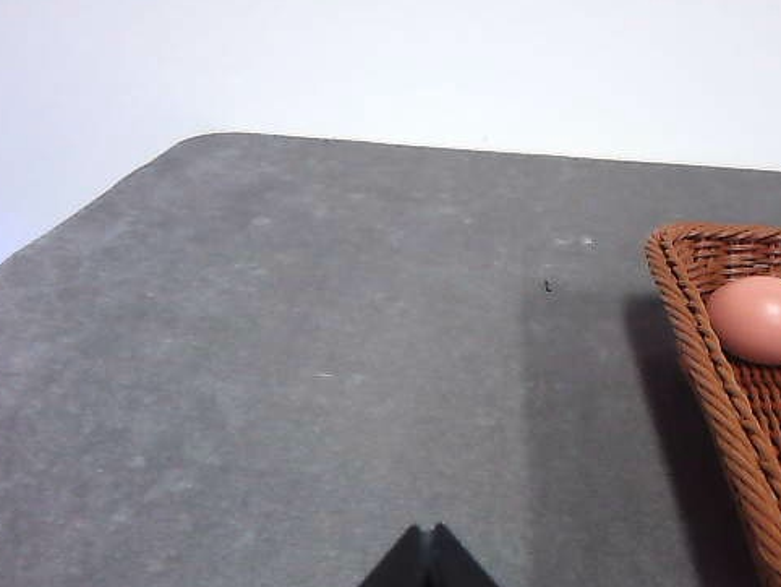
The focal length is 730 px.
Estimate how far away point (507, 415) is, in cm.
35.6
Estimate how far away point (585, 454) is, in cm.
33.3
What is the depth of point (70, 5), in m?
0.675
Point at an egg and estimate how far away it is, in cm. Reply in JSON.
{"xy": [770, 320], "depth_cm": 35.7}
